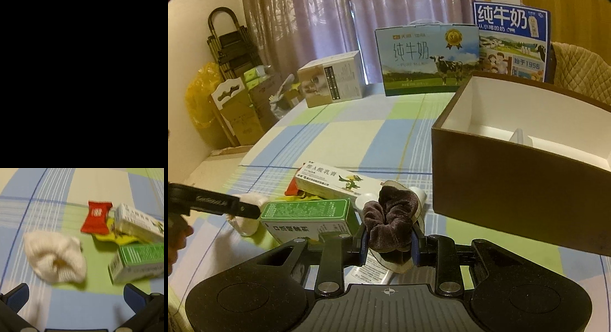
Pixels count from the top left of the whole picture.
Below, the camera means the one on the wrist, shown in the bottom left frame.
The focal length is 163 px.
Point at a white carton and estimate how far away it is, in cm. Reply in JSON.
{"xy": [142, 223], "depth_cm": 24.3}
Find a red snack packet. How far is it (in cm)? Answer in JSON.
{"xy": [97, 217], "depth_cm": 27.1}
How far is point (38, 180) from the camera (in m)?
0.349
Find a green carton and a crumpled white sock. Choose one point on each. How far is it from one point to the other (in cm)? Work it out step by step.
Green carton: pixel (146, 262), depth ≈ 18.8 cm
Crumpled white sock: pixel (55, 255), depth ≈ 18.5 cm
Offset in the image plane ≈ 11.1 cm
Depth offset = 18.8 − 18.5 = 0.3 cm
Total distance = √(offset in the image plane² + depth offset²) = √(11.1² + 0.3²) = 11.1 cm
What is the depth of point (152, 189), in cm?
38.5
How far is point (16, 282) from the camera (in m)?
0.213
